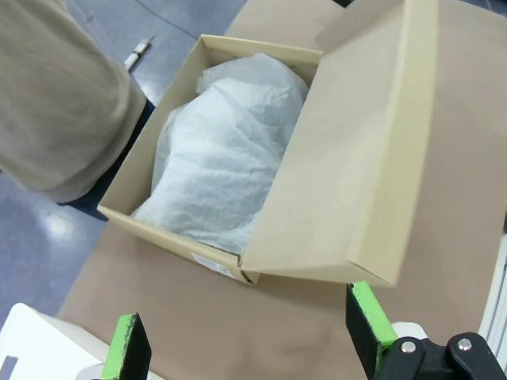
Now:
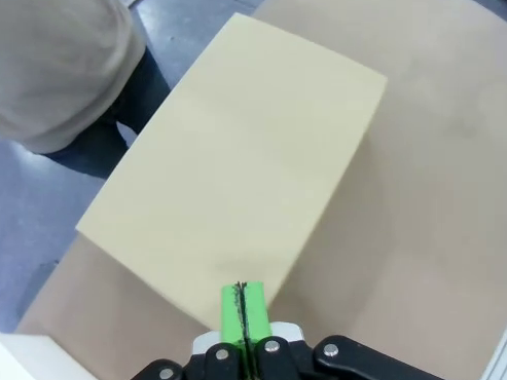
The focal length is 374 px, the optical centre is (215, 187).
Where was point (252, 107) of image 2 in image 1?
[220, 94]
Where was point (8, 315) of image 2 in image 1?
hidden
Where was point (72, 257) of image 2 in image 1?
[96, 255]
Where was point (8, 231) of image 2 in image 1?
[41, 295]
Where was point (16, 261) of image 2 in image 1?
hidden
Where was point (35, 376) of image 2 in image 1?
[66, 335]
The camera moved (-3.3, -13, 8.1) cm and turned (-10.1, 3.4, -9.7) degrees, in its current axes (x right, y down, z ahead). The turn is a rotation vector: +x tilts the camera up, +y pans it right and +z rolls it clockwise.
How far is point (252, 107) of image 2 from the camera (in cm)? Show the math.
In image 1: (220, 94)
Lens distortion: small
With the camera's turn undone = (220, 94) rotated by (10.1, -3.4, 9.7) degrees = (220, 21)
Parallax in y = 21 - 107 = -86 px
Pixels from centre = 21 - 187 = -166 px
Depth = (focal length * move down - pixels from centre * move ahead) / parallax = (374 * (-13) - (-166) * 8.1) / (-86) = (-4862 - (-1344.6)) / (-86) = -3517.4 / (-86) = 40.9 cm
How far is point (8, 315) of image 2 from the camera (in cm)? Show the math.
In image 1: hidden, so can't triangulate
Depth ~ 149.4 cm
